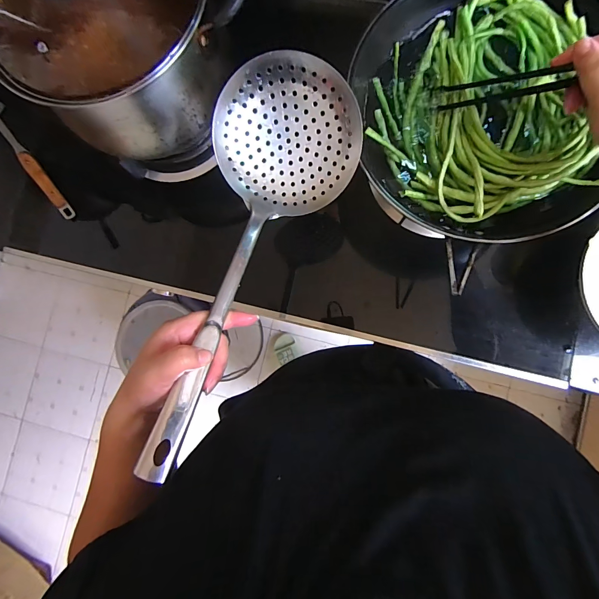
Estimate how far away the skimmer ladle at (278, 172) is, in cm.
31.9
